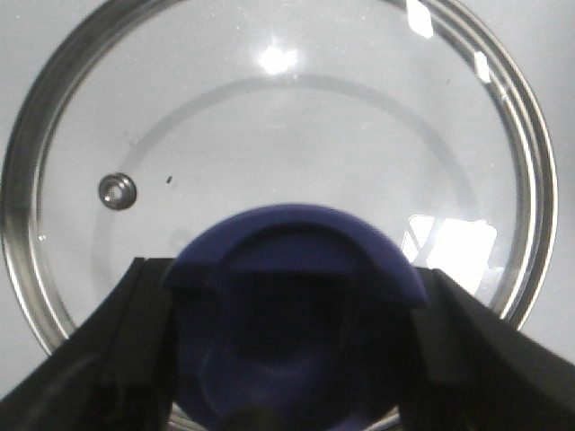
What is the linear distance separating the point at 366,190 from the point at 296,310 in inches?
3.75

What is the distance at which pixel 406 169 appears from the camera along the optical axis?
179 millimetres

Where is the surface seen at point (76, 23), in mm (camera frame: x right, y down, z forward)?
(-77, -63, 163)

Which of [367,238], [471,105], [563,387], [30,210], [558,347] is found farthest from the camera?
[558,347]

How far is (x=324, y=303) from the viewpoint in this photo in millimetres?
95

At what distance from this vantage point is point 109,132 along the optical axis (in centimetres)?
17.4

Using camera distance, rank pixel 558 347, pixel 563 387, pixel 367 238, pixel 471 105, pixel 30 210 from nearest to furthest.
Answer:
1. pixel 563 387
2. pixel 367 238
3. pixel 30 210
4. pixel 471 105
5. pixel 558 347

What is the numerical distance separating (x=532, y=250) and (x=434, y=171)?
0.151 feet

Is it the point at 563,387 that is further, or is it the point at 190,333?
the point at 190,333

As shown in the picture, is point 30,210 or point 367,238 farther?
point 30,210

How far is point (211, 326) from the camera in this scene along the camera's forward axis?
0.312 ft

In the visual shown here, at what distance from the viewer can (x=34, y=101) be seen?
0.483ft

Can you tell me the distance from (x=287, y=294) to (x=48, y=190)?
0.131 meters

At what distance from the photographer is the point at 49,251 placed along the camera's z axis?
186 mm

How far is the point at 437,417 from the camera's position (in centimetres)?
8.1

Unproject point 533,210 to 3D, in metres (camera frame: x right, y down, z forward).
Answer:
(0.091, 0.005, 0.165)

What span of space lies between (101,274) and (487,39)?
0.176m

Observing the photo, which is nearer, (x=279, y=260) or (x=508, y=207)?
(x=279, y=260)

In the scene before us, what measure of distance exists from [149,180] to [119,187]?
0.013 m

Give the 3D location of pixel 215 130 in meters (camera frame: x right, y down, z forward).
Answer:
(-0.029, -0.026, 0.175)

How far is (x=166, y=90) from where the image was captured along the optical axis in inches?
6.70

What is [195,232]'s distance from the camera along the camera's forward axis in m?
0.185
